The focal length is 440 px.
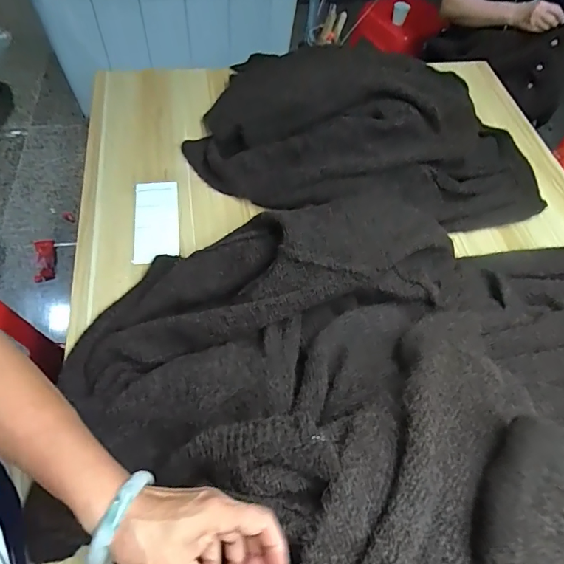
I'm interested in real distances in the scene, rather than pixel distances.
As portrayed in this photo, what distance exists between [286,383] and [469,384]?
20.7 cm

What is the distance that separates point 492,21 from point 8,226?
1.681 metres

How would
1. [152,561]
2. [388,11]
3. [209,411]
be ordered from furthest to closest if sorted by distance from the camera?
1. [388,11]
2. [209,411]
3. [152,561]

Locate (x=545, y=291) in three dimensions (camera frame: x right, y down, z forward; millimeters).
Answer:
(439, 17, 726)

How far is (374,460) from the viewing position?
0.365 meters

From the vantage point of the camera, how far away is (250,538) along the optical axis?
0.353 m

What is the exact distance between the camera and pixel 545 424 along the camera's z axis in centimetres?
38.8

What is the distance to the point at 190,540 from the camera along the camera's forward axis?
30.7 centimetres

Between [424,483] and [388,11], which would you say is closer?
[424,483]

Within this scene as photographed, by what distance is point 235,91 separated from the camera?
92.9 centimetres

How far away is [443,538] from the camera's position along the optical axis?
344 millimetres

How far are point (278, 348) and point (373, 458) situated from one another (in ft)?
0.712

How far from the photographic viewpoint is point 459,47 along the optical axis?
1237 millimetres

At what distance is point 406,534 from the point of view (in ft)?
1.056

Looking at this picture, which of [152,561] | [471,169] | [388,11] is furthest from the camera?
[388,11]

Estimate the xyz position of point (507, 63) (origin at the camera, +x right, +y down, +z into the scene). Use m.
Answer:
(0.609, -0.591, 1.177)

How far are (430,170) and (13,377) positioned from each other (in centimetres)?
74.2

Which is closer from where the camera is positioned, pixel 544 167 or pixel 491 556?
pixel 491 556

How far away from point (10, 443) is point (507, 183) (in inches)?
36.22

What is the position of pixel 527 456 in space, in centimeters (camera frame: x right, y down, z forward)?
(20.7, 14.7, 36.7)

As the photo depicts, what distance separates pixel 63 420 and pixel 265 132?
24.40 inches

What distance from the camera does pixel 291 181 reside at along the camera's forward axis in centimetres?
78.3

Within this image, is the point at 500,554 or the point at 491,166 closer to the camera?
the point at 500,554
